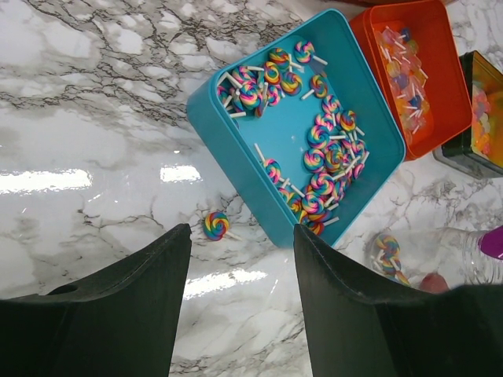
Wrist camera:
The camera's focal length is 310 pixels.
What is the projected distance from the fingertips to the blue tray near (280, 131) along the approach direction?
~180 millimetres
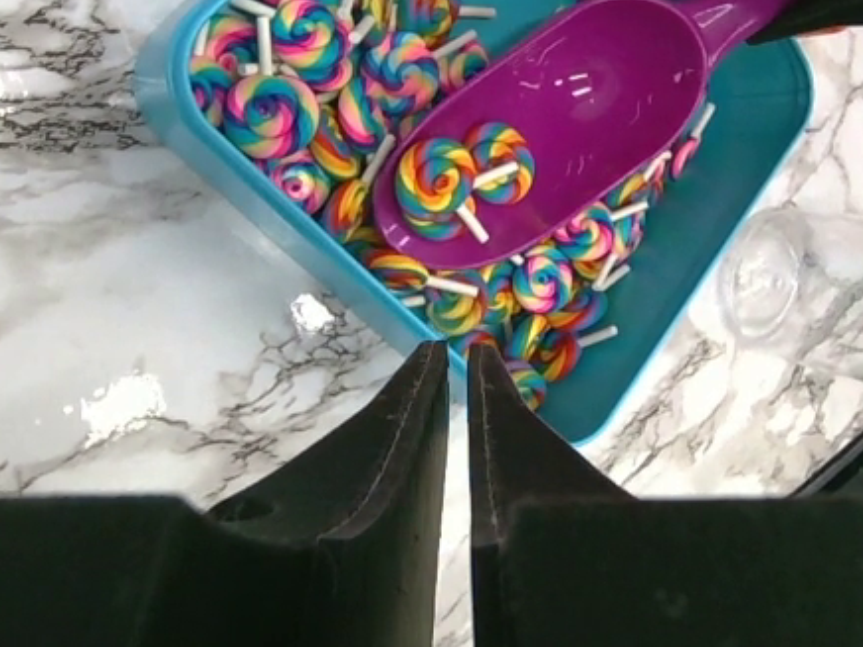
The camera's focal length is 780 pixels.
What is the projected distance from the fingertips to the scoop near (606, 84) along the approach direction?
~141 millimetres
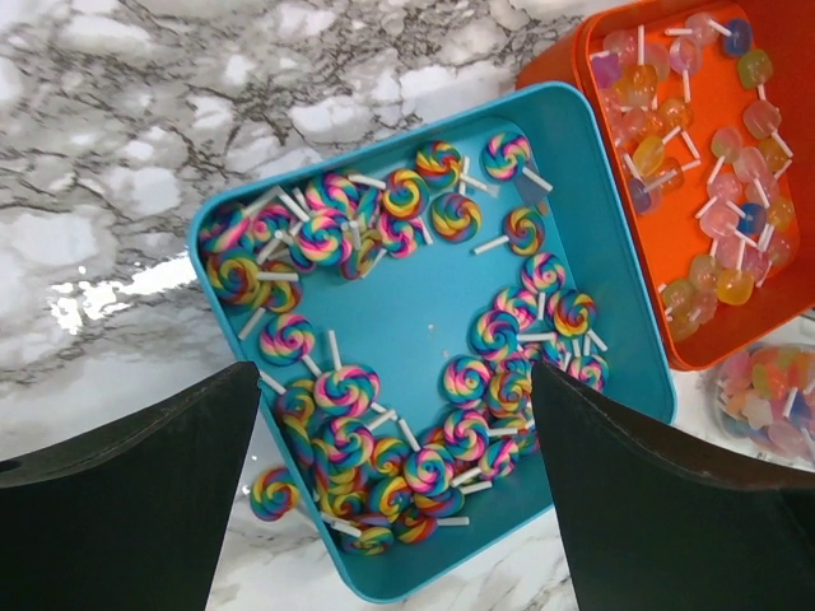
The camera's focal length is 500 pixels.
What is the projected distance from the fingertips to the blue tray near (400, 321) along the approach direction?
~82 millimetres
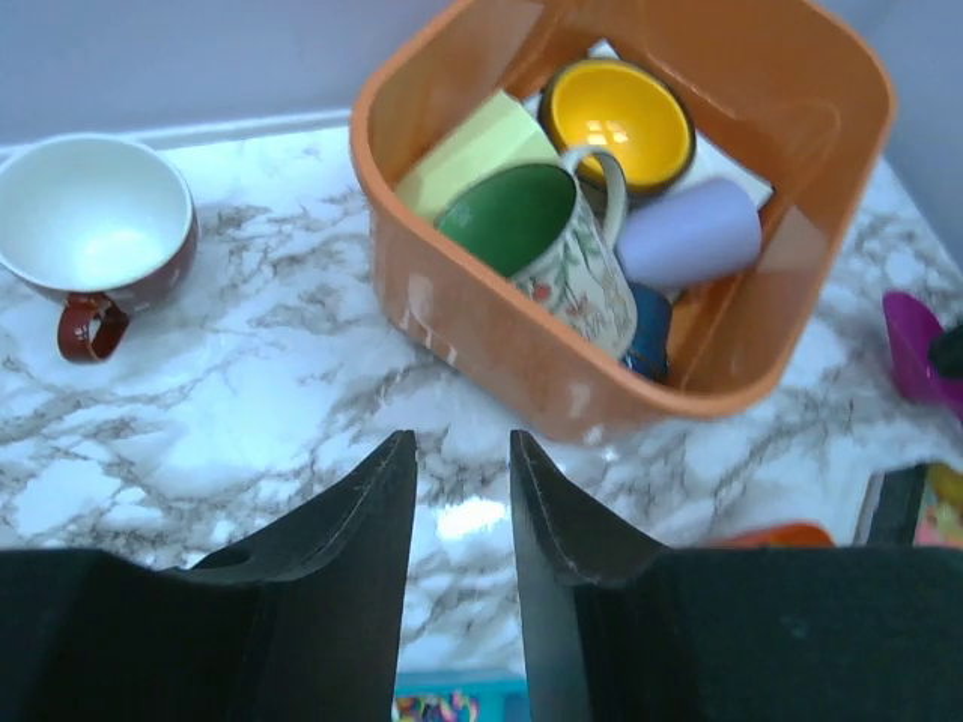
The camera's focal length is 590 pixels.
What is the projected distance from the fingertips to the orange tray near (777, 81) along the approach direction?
~354 millimetres
